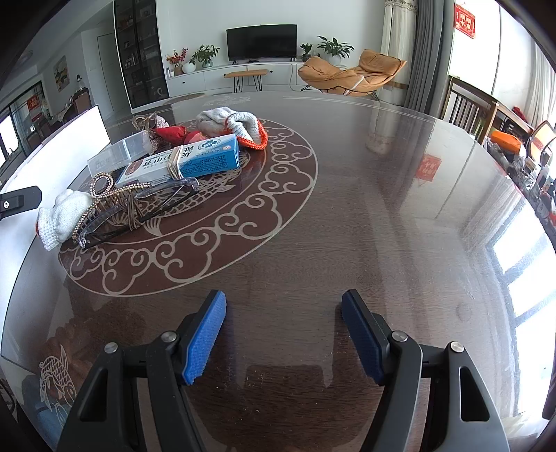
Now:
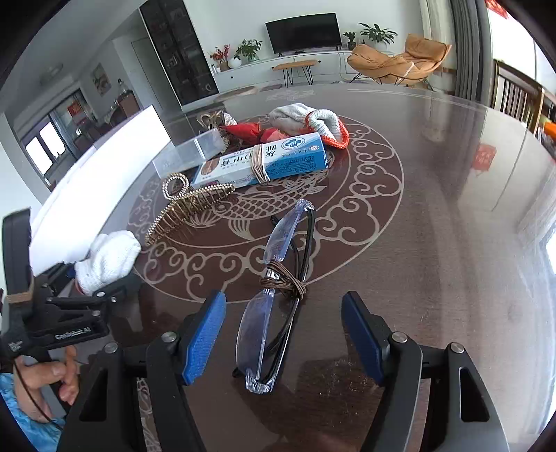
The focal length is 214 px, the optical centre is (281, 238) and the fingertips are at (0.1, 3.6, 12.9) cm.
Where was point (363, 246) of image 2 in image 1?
[263, 240]
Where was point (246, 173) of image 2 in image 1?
[163, 173]
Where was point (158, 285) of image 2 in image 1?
[80, 281]
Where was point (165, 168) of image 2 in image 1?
[99, 169]
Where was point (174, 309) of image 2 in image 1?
[93, 304]
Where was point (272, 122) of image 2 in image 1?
[198, 125]
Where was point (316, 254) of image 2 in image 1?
[215, 248]
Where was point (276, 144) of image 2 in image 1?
[194, 145]
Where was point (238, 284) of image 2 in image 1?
[144, 278]
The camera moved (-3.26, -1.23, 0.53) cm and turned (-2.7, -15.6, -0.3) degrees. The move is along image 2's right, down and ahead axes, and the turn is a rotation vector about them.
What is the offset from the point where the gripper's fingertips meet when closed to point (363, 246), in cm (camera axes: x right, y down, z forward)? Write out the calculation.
Same point in image 1: (263, 240)
Lens distortion: too large to triangulate
Depth by eye: about 15.5 cm
Right of the camera: about 6.3 cm
Down from the camera: about 0.6 cm
Offset = (right, down, depth) - fingertips = (6.3, 0.6, 15.5) - (0.1, 3.6, 12.9) = (6.2, -3.0, 2.6) cm
Between the fingers? no
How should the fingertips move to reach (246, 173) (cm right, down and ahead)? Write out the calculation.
Same point in image 1: (163, 173)
Lens distortion: too large to triangulate
Depth by eye: about 21.4 cm
Right of the camera: about -3.6 cm
Down from the camera: about -6.8 cm
Offset = (right, down, depth) - fingertips = (-3.6, -6.8, 21.4) - (0.1, 3.6, 12.9) = (-3.7, -10.4, 8.5) cm
Between the fingers? no
